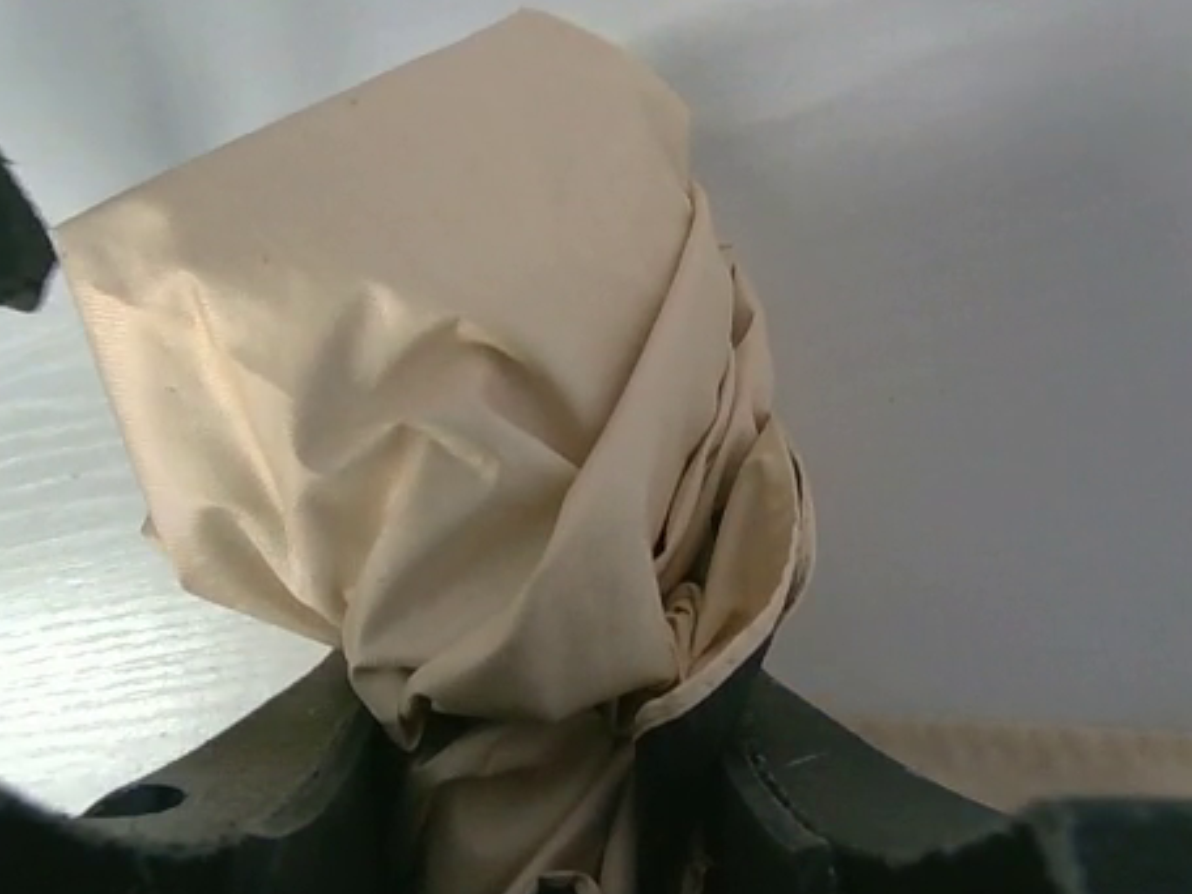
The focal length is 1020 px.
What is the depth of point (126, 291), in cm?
9.9
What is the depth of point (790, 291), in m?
0.159
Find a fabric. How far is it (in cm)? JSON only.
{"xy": [430, 338], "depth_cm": 9.4}
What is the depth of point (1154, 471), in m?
0.141
